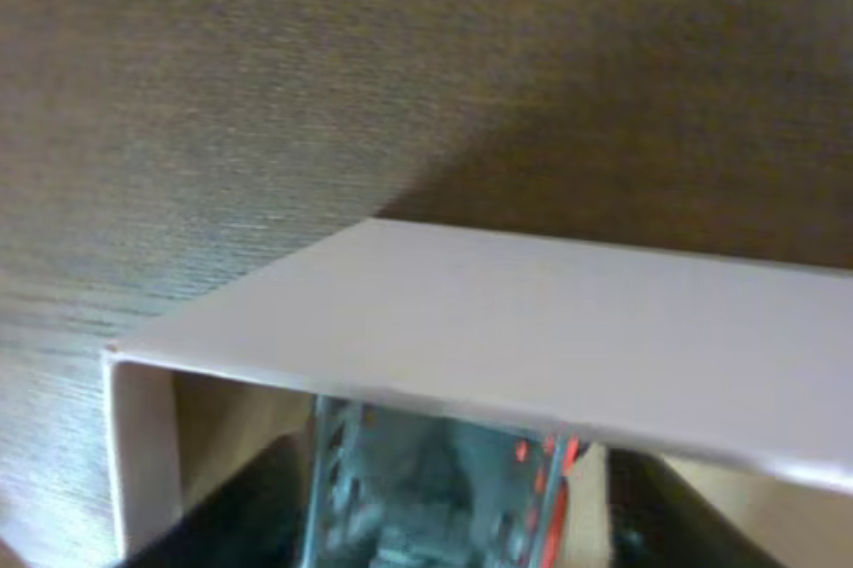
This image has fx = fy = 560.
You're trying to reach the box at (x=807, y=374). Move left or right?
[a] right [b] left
[a]

